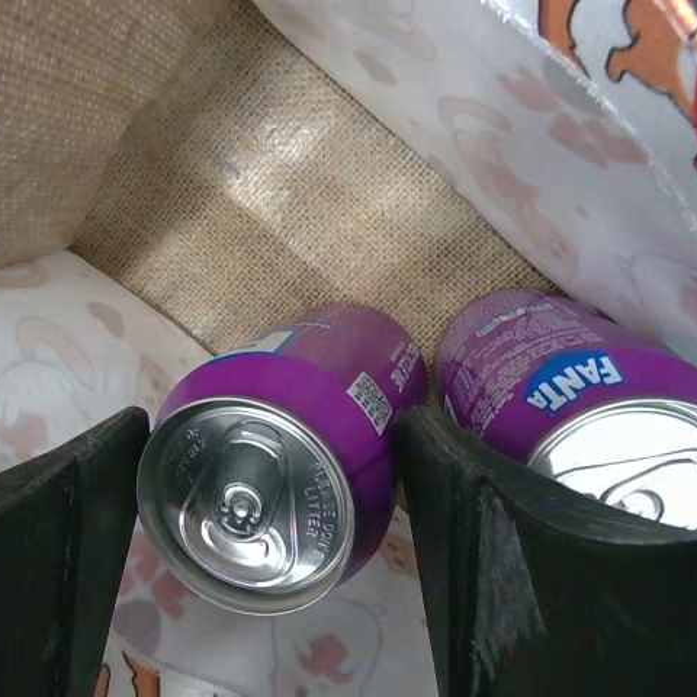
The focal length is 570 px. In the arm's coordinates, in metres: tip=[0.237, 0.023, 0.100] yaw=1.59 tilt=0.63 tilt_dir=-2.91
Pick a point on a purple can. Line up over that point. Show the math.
Purple can: at (276, 465)
Spot straight below the gripper: (276, 418)
Offset right in the picture ~ 0.006 m
Offset up in the picture ~ 0.002 m
Picture right, in the arm's axes = (cos(yaw), sin(yaw)) = (cos(1.59), sin(1.59)) = (-0.019, 1.000)
Picture up, in the arm's axes = (-sin(yaw), cos(yaw)) = (-1.000, -0.019)
Move = offset right * picture right + offset up * picture up = 0.006 * (-0.019, 1.000) + 0.002 * (-1.000, -0.019) = (-0.002, 0.006) m
Target = tip + move = (0.237, 0.023) + (-0.002, 0.006) = (0.235, 0.029) m
Length of the move = sqrt((-0.002)**2 + 0.006**2) = 0.006 m
Lined up already (within 0.02 m)? 0.006 < 0.02, so yes
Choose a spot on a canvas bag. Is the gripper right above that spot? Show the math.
Canvas bag: at (276, 218)
Spot straight below the gripper: (276, 418)
Offset right in the picture ~ -0.015 m
Offset up in the picture ~ 0.047 m
Picture right, in the arm's axes = (cos(yaw), sin(yaw)) = (cos(1.59), sin(1.59)) = (-0.019, 1.000)
Picture up, in the arm's axes = (-sin(yaw), cos(yaw)) = (-1.000, -0.019)
Move = offset right * picture right + offset up * picture up = -0.015 * (-0.019, 1.000) + 0.047 * (-1.000, -0.019) = (-0.047, -0.016) m
Target = tip + move = (0.237, 0.023) + (-0.047, -0.016) = (0.190, 0.007) m
Length of the move = sqrt((-0.047)**2 + (-0.016)**2) = 0.050 m
Lined up (within 0.02 m)? 0.050 >= 0.02, so no
